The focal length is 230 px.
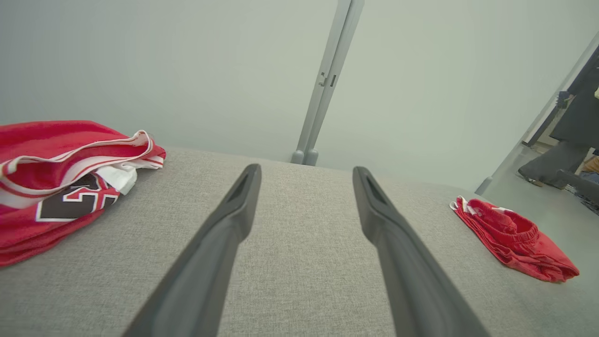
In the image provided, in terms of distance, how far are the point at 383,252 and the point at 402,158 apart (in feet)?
2.960

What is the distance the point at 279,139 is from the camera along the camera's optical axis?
72.8 cm

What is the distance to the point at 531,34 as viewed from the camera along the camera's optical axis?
0.712 m

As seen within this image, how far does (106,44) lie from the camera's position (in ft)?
1.663

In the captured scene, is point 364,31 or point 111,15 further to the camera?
point 364,31

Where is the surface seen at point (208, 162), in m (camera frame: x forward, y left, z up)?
(0.370, 0.149, -0.002)

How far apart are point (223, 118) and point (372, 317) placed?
0.595 meters

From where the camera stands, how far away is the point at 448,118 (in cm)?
82.8

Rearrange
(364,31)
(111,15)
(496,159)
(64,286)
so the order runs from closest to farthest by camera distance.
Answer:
(64,286)
(111,15)
(364,31)
(496,159)

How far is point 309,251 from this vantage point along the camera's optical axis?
10.33 inches

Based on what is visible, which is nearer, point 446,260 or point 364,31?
point 446,260

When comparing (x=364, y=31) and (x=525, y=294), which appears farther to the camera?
(x=364, y=31)

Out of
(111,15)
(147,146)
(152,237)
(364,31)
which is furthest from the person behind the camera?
(364,31)

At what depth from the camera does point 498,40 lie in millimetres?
701

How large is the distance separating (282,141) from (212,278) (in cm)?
68.1

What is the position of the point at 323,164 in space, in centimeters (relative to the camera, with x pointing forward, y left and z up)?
(83.4, -8.5, -1.0)

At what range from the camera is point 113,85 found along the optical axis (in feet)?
1.820

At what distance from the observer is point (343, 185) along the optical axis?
0.421 metres

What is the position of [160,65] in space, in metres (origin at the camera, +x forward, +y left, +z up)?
(0.553, 0.345, 0.237)

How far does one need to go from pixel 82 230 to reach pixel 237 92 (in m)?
0.488

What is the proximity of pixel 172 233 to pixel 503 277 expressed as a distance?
444 millimetres

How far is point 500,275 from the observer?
0.316 meters

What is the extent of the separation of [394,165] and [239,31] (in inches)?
28.08
